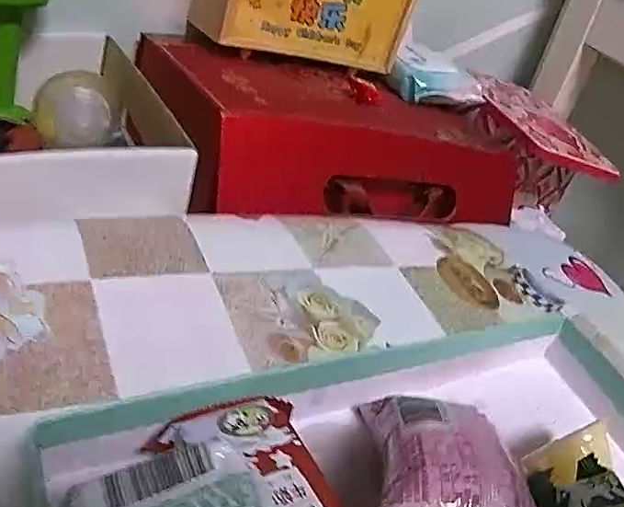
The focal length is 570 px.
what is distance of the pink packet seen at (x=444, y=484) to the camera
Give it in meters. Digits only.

0.158

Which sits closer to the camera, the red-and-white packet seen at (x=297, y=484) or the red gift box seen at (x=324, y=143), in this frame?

red-and-white packet

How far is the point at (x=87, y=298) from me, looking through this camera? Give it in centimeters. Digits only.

24.3

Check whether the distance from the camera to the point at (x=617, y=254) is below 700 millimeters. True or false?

False.

